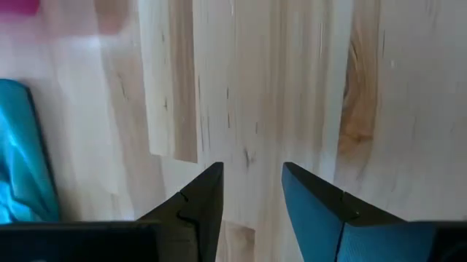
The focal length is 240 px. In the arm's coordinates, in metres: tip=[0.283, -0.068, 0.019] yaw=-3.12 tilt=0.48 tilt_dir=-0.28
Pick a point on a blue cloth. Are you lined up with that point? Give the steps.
Blue cloth: pixel (28, 197)
Where the gripper would land: (277, 155)
Error right in the picture ≈ -0.255 m
Error up in the picture ≈ -0.073 m
Picture right, in the arm's axes = (cos(yaw), sin(yaw)) = (cos(-3.12), sin(-3.12)) = (-1.000, -0.022)
Picture up, in the arm's axes = (-sin(yaw), cos(yaw)) = (0.022, -1.000)
Move = error right × picture right + error up × picture up = -0.255 × (-1.000, -0.022) + (-0.073) × (0.022, -1.000) = (0.253, 0.079) m
Goal = tip + move = (0.283, -0.068) + (0.253, 0.079) = (0.536, 0.011) m
Distance to move = √(0.253² + 0.079²) = 0.265 m
Lined up (within 0.02 m)? 0.265 ≥ 0.02, so no
